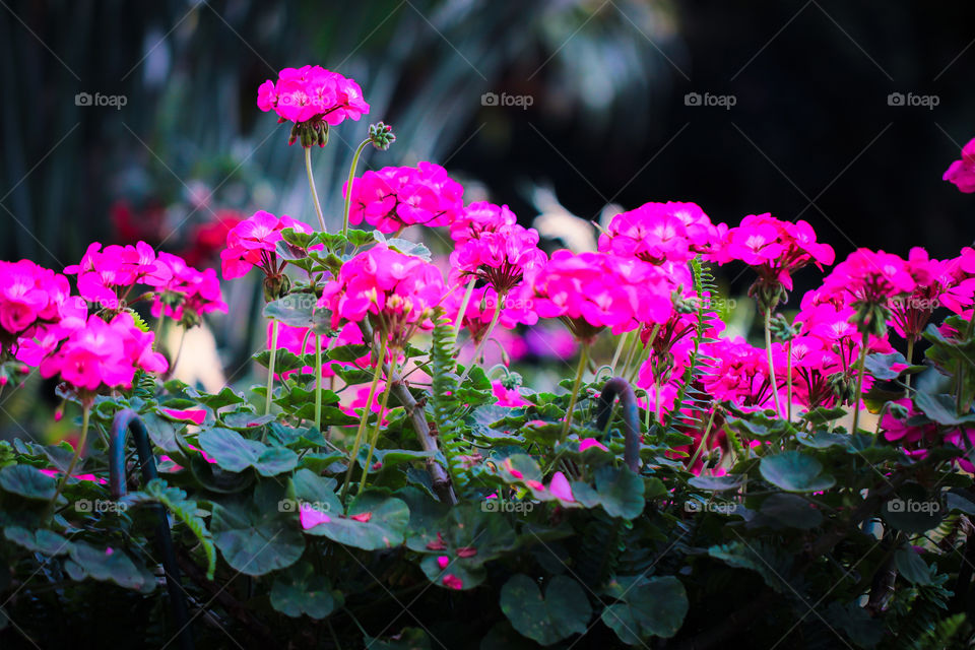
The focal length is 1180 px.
(1) Check the length of the pink flower cluster at pixel (601,293). (Unit: inches) Just the number.
Solution: 4.0
(2) I'm trying to figure out if the geranium blossom at pixel (405,197) or the pink flower cluster at pixel (601,293) is closer to the camera. Which?
Solution: pink flower cluster
(3) What is the longest measurement of the green leaf at pixel (371,528)? (Unit: inches) Just the number.
Solution: 2.9
